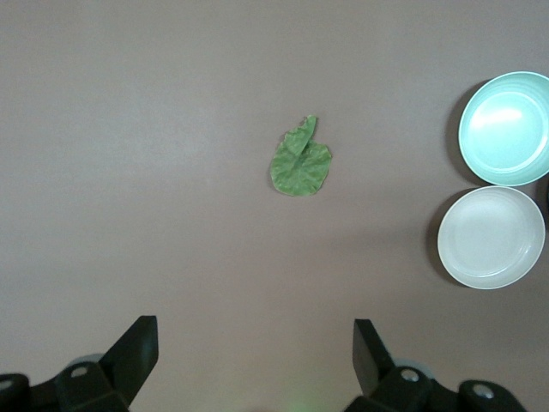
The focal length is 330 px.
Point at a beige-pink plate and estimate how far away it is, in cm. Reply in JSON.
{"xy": [490, 238], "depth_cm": 62.9}
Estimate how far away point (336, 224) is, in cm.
63.6
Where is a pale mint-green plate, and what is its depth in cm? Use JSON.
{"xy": [506, 128], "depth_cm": 59.7}
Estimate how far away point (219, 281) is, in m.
0.655
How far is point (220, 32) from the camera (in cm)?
58.5
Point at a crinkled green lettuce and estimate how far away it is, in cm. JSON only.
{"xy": [300, 163], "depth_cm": 61.6}
